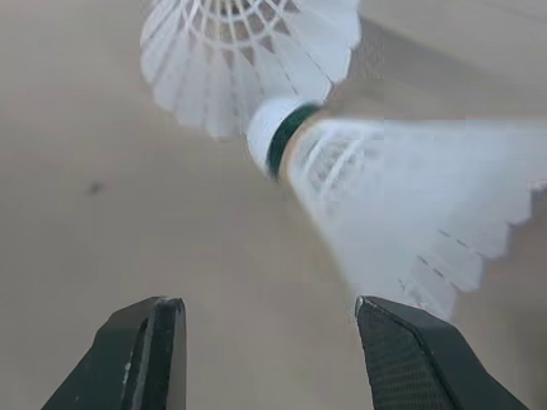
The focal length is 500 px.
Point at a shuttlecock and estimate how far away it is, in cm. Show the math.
Location: (242, 32)
Edges: (141, 47), (355, 47)
Apparent span = 355 - 141 = 214 px
Real span ≈ 7.9 cm
Distance from the camera = focal length * real span / apparent span = 500 * 7.9 / 214 = 18.5 cm
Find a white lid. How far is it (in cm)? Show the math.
Location: (274, 110)
Edges: (253, 158), (286, 97)
Apparent span = sqrt((286 - 253)^2 + (158 - 97)^2) = 69 px
Real span ≈ 2.1 cm
Distance from the camera = focal length * real span / apparent span = 500 * 2.1 / 69 = 15.2 cm
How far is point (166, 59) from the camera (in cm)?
18.2
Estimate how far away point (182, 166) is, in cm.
16.8
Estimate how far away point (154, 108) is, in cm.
17.8
